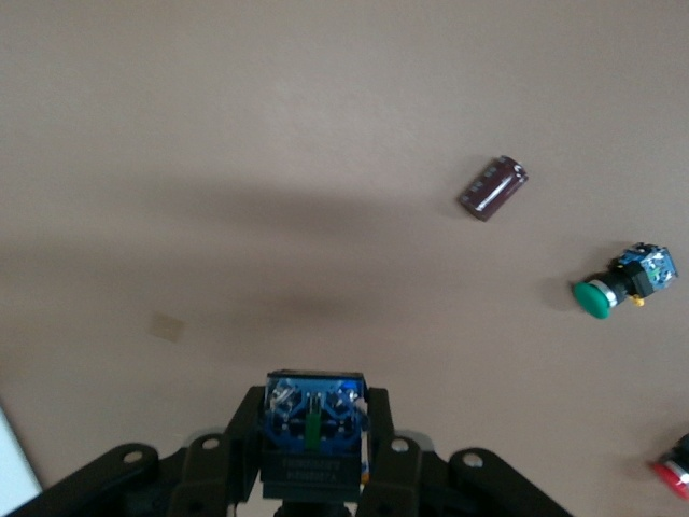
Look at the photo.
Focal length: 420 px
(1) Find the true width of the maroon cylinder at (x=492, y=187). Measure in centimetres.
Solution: Maybe 3.2 centimetres.
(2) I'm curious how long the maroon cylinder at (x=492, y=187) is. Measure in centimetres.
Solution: It's 5.5 centimetres long.
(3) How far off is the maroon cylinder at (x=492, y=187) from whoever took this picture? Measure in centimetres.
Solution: Maybe 34.5 centimetres.
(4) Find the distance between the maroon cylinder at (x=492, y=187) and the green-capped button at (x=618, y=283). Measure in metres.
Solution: Roughly 0.149 metres.
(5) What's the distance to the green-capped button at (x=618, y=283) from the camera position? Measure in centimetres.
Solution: I'd say 36.9 centimetres.
